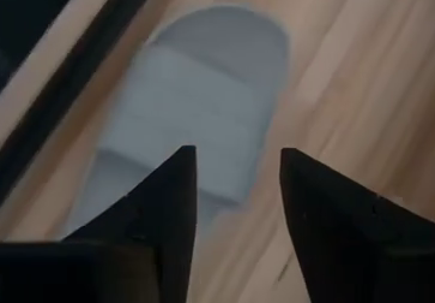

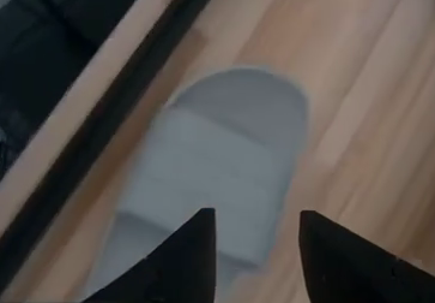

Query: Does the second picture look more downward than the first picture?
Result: No.
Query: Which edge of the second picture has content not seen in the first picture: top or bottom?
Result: Top.
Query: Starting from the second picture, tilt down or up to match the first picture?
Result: Down.
